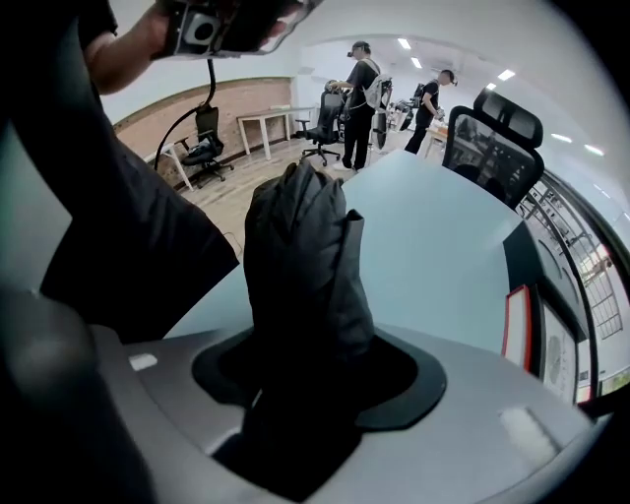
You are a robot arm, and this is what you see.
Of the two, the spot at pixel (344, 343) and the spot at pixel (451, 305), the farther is the spot at pixel (451, 305).
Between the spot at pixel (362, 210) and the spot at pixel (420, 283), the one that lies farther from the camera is the spot at pixel (362, 210).
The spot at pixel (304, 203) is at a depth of 0.096 meters.
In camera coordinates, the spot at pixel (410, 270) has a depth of 0.144 meters.
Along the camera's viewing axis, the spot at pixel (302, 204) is 0.096 meters out.
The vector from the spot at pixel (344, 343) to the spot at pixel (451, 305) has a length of 0.126 meters.
